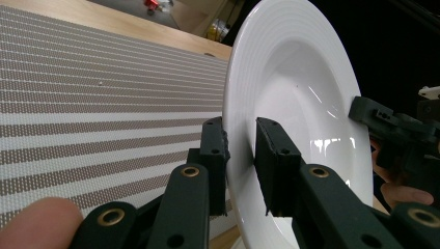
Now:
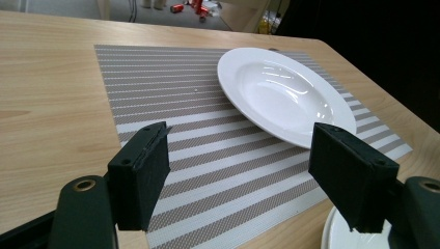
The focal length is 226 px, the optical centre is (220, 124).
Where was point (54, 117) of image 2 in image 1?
out of view
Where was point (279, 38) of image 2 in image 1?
[218, 45]
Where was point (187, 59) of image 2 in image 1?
[102, 45]
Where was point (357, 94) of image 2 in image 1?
hidden
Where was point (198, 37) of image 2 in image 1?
[125, 24]
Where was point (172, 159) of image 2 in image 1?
[40, 169]
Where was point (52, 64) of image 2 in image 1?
out of view
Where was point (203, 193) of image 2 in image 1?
hidden
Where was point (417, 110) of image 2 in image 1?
hidden
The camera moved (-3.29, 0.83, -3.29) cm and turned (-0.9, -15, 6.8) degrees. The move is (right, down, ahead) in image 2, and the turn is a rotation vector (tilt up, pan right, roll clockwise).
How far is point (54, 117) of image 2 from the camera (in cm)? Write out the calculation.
In image 1: out of view, so can't triangulate
Estimated depth ≈ 21.3 cm
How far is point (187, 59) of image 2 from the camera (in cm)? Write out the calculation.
In image 1: (102, 45)
Lens distortion: small
Corrected for the turn = (102, 45) rotated by (0.9, 15, -6.8) degrees = (161, 59)
Shift in x = 161 - 187 = -26 px
Pixels from centre = 161 - 220 = -59 px
Depth = (focal length · move right - pixels from centre · move ahead) / shift = (226 · (-3.29) - (-59) · (-3.29)) / (-26) = (-743.54 - 194.11) / (-26) = -937.65 / (-26) = 36.1 cm
